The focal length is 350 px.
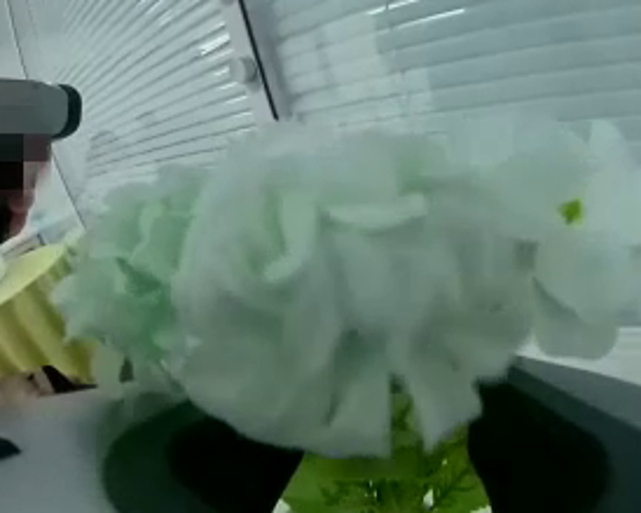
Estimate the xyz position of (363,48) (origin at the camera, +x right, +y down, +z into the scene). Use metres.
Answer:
(0.038, -0.206, 0.310)

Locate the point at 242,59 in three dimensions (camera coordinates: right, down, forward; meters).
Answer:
(-0.100, -0.227, 0.379)

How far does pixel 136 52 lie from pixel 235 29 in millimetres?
279

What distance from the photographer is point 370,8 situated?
28.2cm

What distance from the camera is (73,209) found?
1.22m

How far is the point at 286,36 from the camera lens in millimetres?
353

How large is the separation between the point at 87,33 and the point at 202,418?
0.84 metres

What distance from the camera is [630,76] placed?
0.606 feet

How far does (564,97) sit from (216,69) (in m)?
0.42

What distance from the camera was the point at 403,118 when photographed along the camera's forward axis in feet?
1.08

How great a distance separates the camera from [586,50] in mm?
195

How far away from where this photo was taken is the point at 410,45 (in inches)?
11.12

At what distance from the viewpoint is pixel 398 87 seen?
314 millimetres

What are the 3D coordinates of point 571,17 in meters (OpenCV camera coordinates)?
(0.191, -0.181, 0.188)

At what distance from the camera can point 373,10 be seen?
0.28 meters
